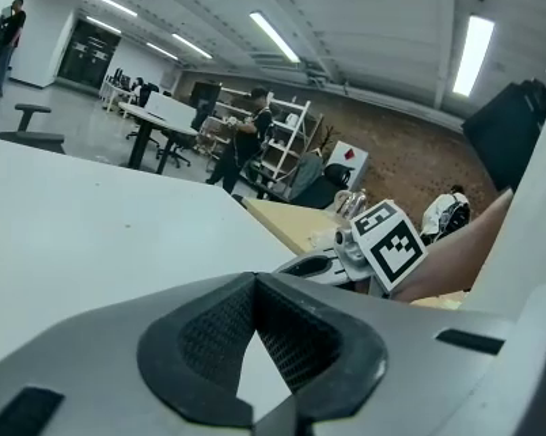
i need the depth for point (215, 22)
[meters] Use a full sentence.
Point (215, 22) has a depth from the camera of 2.72 metres.
How much is the distance from point (95, 287) to point (323, 30), in meters? Use a full sentence.
In the real scene, point (95, 287) and point (323, 30) are separated by 3.54 metres, point to point.
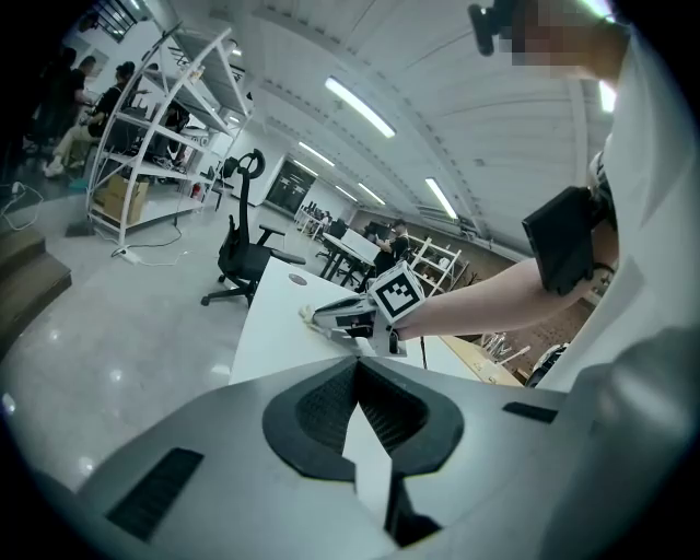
i need the depth for point (412, 136)
[meters] Use a full sentence.
Point (412, 136) has a depth from the camera of 2.11 metres.
How much is the distance from point (488, 182) to point (261, 183), in meters? Use a full sentence.
In the real scene, point (488, 182) and point (261, 183) are separated by 6.38 metres, point to point.
